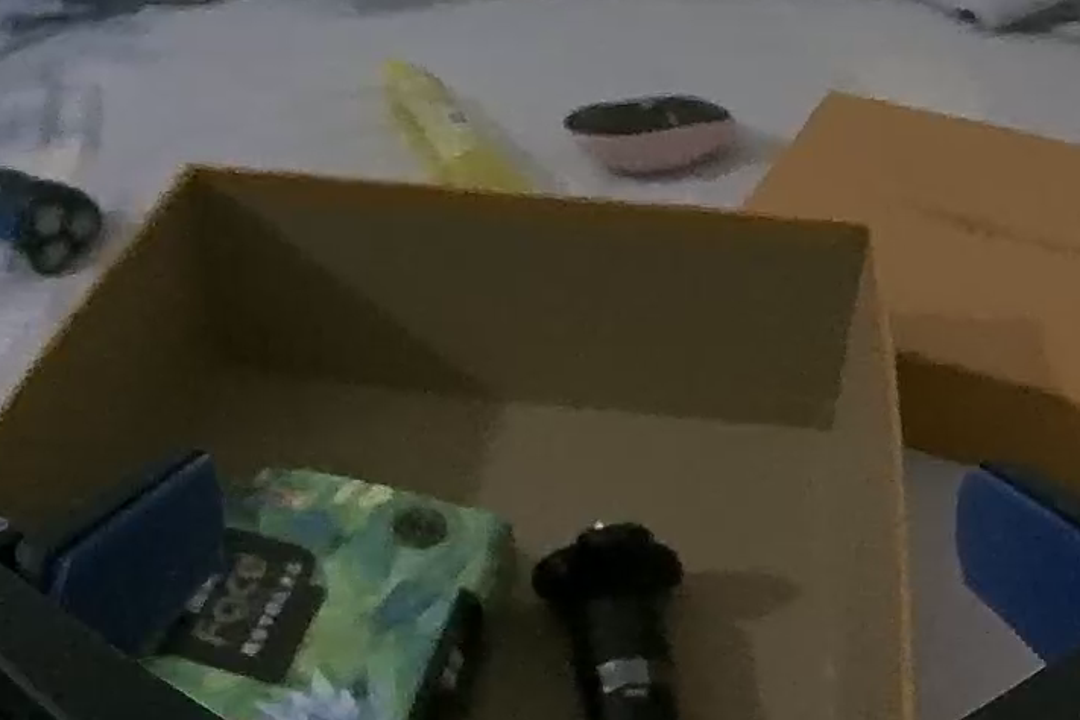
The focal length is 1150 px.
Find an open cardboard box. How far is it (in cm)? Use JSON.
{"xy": [884, 388], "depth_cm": 37.8}
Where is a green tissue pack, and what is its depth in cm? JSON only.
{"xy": [360, 615], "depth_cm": 35.6}
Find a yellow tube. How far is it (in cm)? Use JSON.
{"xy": [451, 120], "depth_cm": 70.5}
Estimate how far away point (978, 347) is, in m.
0.487
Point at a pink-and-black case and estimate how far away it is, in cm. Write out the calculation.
Position in the image: (650, 134)
Endpoints: (578, 145), (738, 128)
Apparent span = √((738 - 578)² + (145 - 128)²) = 161 px
True span ≈ 10.4 cm
Distance = focal length × true span / apparent span = 1150 × 10.4 / 161 = 74.3 cm
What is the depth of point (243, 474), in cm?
47.7
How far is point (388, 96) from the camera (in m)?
0.792
